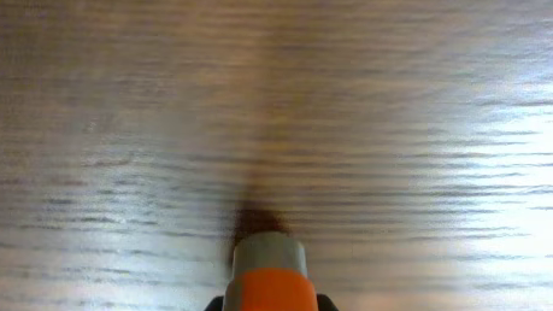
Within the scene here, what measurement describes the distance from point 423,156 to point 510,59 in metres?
0.02

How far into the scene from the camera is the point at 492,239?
3.48 inches

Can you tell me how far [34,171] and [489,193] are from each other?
9.1cm

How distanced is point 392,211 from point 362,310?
0.117 ft

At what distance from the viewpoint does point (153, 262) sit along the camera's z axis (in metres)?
0.09

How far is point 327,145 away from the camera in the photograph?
0.07m

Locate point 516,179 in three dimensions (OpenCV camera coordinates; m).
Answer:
(0.049, 0.005, 0.079)

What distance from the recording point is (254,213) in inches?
3.23

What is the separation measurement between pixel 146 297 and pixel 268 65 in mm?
68

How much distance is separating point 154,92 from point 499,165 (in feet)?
0.22

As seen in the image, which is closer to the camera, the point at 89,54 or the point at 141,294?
the point at 89,54

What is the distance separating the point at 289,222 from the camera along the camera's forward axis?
84 mm

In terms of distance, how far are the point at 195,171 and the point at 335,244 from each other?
0.04 metres

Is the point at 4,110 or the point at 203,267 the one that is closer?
the point at 4,110

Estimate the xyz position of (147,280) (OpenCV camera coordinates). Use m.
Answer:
(-0.031, 0.030, 0.093)

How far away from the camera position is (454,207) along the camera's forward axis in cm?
8.3

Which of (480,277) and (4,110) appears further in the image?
(480,277)

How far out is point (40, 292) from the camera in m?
0.10

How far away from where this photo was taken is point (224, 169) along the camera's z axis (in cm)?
7.5

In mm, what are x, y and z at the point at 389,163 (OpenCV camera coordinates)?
(22, 2, 76)

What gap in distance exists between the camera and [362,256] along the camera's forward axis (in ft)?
0.30
